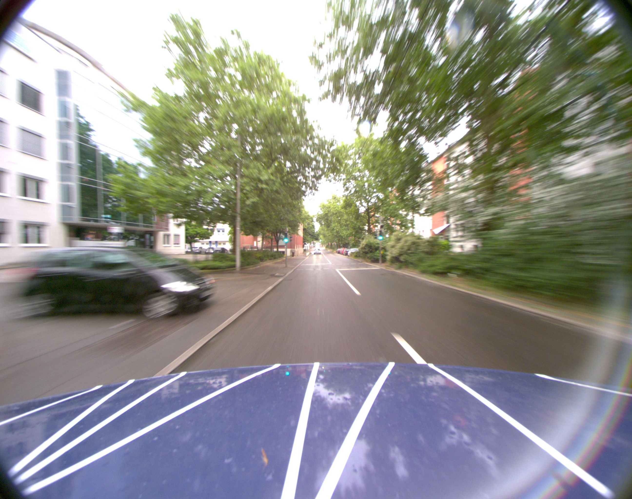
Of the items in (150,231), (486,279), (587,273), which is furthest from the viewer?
(150,231)

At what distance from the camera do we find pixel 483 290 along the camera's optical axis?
6.98 meters

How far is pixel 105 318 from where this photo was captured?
17.5ft

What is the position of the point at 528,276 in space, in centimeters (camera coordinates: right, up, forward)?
(512, -60, 540)

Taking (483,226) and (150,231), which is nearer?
(483,226)

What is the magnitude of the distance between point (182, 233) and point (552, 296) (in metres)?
38.3

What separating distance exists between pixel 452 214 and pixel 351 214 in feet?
85.4

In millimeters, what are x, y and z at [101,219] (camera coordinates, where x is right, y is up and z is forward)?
(-22665, 3381, 23292)

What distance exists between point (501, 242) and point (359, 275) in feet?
26.0

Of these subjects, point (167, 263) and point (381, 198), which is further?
point (381, 198)

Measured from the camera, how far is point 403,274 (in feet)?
40.5

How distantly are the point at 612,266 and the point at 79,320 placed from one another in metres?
11.2

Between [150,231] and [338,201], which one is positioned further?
[338,201]

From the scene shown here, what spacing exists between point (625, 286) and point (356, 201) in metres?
24.4

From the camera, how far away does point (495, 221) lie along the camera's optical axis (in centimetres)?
667

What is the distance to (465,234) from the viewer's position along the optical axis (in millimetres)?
7665

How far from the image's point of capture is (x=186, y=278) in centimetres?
577

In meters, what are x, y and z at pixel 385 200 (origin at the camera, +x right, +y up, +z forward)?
(8.14, 6.13, 26.32)

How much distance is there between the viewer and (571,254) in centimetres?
529

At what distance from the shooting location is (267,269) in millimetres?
17432

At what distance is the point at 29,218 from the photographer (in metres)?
15.7

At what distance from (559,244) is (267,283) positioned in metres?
10.1

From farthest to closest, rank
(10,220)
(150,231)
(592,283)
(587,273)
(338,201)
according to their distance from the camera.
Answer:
(338,201) → (150,231) → (10,220) → (587,273) → (592,283)
